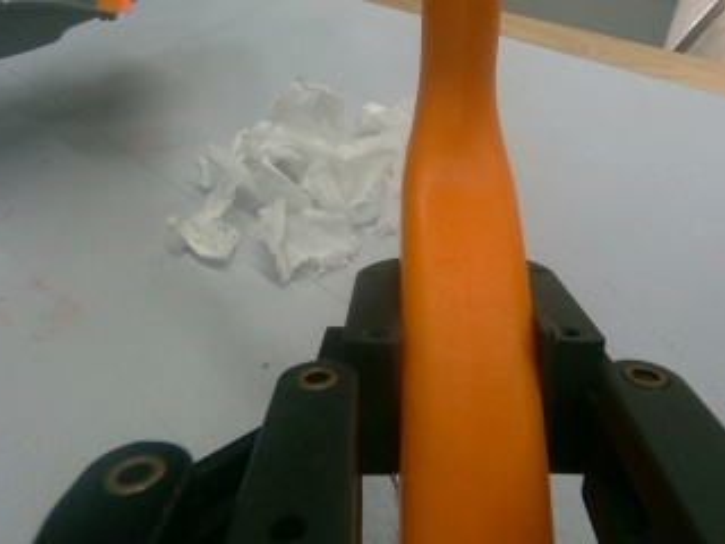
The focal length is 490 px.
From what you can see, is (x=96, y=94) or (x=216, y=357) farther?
(x=96, y=94)

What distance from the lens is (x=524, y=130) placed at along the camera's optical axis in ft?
1.06

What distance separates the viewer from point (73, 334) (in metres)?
0.25

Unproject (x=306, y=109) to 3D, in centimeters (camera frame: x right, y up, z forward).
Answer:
(-3.1, 9.3, 28.5)

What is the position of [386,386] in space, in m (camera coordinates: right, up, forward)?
(0.004, -0.018, 0.077)

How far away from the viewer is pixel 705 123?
30.7 cm

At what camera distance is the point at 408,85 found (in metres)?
0.39

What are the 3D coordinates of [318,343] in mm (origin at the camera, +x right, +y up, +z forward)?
(-20, -32, 227)

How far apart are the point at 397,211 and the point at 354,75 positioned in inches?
7.25

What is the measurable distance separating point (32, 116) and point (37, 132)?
0.092ft

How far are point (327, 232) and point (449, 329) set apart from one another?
18.6 centimetres

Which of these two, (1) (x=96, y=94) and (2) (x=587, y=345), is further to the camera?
(1) (x=96, y=94)

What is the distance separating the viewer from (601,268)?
236mm

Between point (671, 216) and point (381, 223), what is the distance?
0.16 m

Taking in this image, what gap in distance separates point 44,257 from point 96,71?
0.783ft

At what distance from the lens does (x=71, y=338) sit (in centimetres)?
24.6

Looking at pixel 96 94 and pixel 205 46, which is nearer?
pixel 96 94

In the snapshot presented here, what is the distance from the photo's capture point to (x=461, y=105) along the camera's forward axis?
107mm

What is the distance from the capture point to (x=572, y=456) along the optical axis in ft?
0.25

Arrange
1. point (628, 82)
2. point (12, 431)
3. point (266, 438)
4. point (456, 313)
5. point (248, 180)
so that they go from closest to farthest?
1. point (266, 438)
2. point (456, 313)
3. point (12, 431)
4. point (248, 180)
5. point (628, 82)

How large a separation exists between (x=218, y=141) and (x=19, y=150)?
0.14 m

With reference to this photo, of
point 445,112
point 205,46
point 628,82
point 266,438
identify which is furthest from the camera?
point 205,46

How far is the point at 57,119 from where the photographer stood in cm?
40.0
